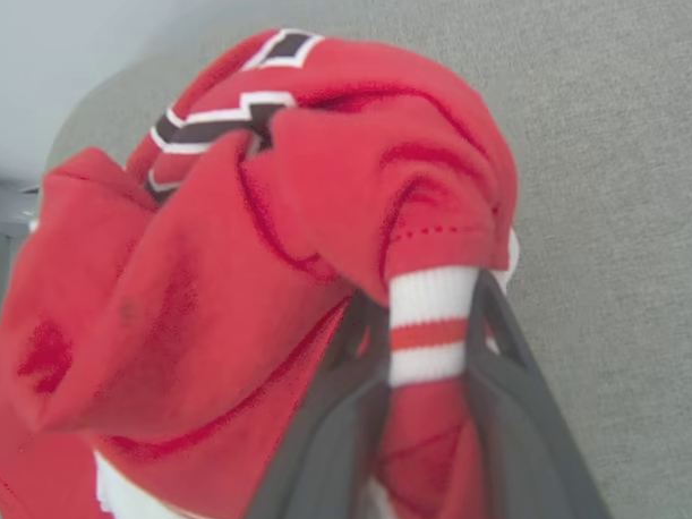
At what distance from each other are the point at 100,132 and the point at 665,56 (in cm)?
33.0

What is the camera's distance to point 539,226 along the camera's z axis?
0.772 ft

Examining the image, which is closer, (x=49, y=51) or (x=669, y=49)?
(x=669, y=49)

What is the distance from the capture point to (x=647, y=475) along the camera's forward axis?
0.191 m

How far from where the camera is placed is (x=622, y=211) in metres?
0.224

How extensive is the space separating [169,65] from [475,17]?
19.7cm

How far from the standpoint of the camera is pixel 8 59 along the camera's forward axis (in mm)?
580

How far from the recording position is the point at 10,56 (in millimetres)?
577

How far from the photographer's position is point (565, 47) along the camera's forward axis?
266mm

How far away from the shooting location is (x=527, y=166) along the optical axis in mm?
247

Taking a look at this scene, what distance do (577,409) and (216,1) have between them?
0.472 m

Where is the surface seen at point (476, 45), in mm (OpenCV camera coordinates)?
(69, -114, 286)

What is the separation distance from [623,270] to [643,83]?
97 mm

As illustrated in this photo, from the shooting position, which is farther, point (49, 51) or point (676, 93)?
point (49, 51)

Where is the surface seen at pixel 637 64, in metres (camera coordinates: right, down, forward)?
(0.141, -0.096, 0.248)

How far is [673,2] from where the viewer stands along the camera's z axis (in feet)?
0.838
